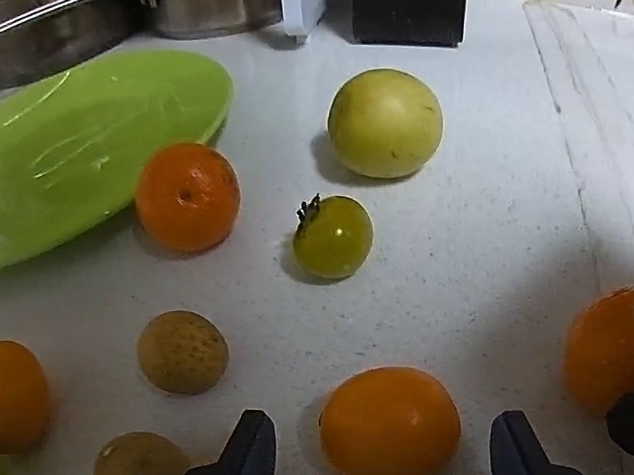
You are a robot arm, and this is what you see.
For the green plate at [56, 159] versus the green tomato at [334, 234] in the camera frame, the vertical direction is up.
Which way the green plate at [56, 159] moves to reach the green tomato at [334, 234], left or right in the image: right.
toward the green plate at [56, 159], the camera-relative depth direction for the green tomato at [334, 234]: farther
